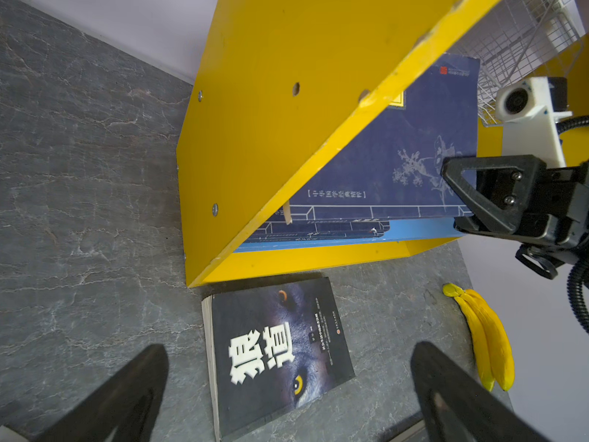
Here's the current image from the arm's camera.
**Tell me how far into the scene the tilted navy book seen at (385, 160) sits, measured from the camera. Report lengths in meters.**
0.197

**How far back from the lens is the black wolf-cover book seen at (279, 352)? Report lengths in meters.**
0.329

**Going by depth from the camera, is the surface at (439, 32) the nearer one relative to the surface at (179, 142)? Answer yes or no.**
Yes

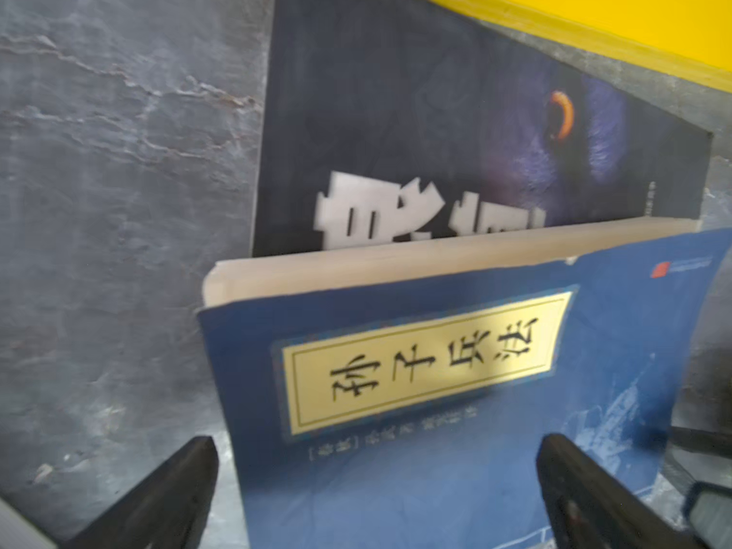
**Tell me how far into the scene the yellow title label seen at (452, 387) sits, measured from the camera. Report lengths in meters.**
0.104

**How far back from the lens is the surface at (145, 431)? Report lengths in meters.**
0.113

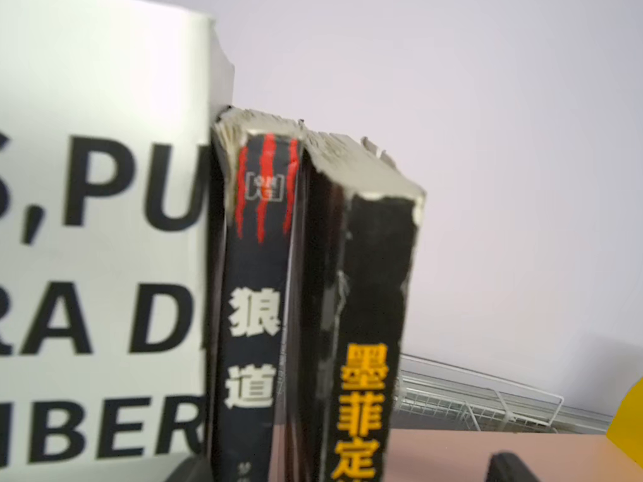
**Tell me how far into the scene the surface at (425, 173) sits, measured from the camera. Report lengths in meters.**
0.425

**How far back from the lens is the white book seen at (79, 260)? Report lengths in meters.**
0.072

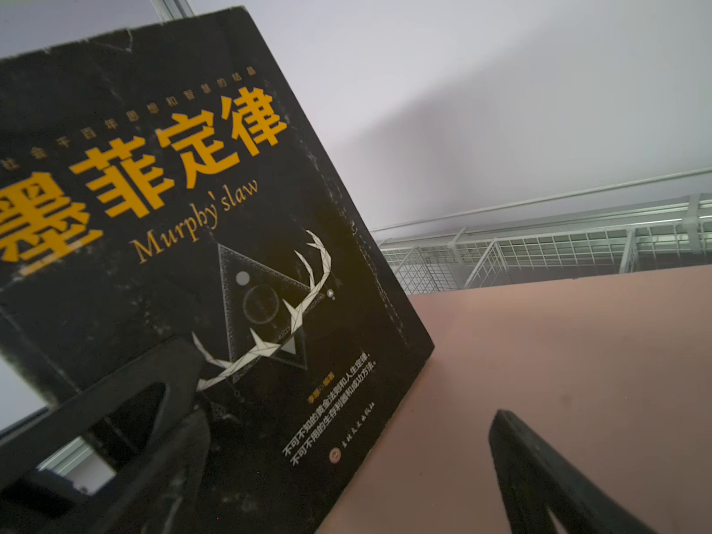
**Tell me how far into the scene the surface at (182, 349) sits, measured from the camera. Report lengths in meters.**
0.118

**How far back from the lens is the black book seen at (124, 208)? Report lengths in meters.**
0.118

